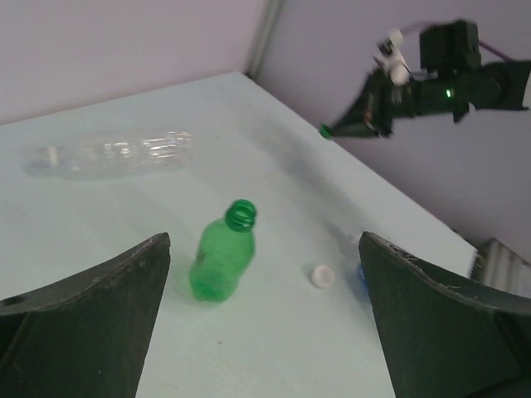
**Suppose the camera sits at the origin with axes x forward, y right, z up. Where, in mm, is the green bottle?**
327, -43, -52

